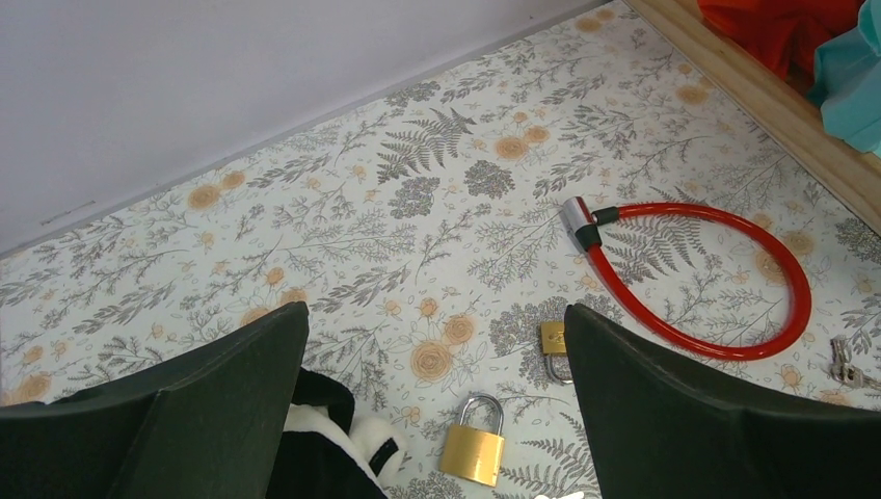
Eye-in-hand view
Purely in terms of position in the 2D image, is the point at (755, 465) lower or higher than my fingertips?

Lower

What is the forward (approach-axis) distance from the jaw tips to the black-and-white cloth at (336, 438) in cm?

About 3 cm

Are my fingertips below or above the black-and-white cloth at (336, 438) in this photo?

Above

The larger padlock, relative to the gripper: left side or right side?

Right

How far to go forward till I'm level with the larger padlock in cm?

About 3 cm

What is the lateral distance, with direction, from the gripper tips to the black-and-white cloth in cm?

Left by 8 cm

